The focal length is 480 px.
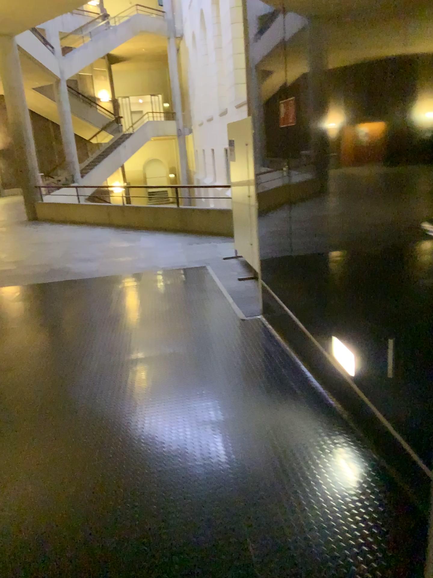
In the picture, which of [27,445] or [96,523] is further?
[27,445]

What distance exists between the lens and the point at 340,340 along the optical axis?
2404 millimetres

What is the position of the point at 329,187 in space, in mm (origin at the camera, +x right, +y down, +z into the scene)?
(563, -471, 2365)

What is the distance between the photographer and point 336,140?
2.19m

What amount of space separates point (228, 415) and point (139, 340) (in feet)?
4.75

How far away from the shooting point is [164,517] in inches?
71.4

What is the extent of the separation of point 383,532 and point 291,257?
73.6 inches

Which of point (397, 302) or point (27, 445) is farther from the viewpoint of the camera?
point (27, 445)

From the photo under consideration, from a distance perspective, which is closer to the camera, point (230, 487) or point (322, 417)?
point (230, 487)

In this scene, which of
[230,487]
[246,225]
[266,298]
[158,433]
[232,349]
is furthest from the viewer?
[246,225]

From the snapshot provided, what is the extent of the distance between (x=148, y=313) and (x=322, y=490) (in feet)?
9.24

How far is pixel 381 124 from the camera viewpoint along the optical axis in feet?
5.70

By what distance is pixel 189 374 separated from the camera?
313cm

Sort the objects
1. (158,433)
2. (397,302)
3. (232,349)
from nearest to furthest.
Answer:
(397,302), (158,433), (232,349)

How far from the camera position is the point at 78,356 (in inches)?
138

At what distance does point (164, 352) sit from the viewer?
11.7 ft

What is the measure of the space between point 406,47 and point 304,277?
167 cm

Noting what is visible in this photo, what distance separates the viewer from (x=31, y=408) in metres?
2.80

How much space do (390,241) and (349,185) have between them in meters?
0.45

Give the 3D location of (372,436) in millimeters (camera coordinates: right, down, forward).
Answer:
(692, 676, 2113)

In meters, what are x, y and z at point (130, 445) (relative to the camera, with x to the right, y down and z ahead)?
(-0.41, 0.79, 2.34)

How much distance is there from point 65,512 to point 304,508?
93 cm

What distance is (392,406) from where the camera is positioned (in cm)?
188
